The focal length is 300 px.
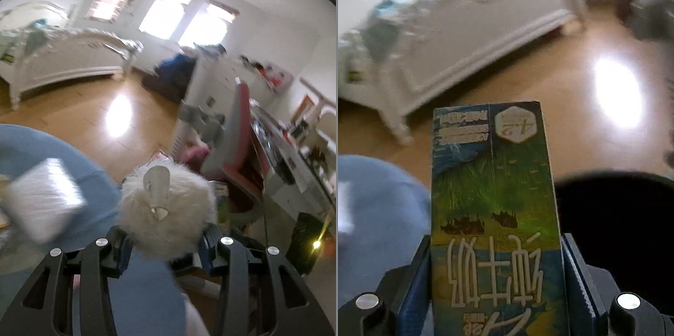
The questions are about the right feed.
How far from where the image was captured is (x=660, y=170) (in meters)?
0.918

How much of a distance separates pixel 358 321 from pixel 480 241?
5.0 centimetres

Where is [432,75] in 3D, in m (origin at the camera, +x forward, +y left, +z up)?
(1.628, 0.411, 0.526)

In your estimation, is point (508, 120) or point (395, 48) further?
point (395, 48)

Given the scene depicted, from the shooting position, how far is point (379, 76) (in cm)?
138.3

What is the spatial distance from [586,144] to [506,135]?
1.079 m

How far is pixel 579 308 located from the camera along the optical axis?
8.3cm

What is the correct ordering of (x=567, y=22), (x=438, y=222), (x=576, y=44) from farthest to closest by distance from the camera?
(x=567, y=22) → (x=576, y=44) → (x=438, y=222)

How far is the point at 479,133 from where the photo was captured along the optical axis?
4.62 inches

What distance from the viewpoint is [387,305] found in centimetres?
7.3

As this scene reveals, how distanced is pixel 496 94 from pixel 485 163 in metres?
1.705

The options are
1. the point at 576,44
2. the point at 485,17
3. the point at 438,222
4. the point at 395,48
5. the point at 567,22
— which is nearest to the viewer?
the point at 438,222

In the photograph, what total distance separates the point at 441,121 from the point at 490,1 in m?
1.919

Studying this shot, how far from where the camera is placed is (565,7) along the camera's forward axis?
221.3 centimetres

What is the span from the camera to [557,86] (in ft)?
5.304

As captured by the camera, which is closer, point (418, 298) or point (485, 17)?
point (418, 298)

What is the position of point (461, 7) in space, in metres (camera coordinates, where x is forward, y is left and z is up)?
(1.600, 0.259, 0.951)

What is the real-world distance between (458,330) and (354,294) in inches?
4.88

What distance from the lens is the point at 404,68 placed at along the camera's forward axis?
1.492 m

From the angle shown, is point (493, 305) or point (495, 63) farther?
point (495, 63)

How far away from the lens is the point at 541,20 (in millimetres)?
2076

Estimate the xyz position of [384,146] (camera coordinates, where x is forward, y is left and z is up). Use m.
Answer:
(1.705, 0.726, 0.132)
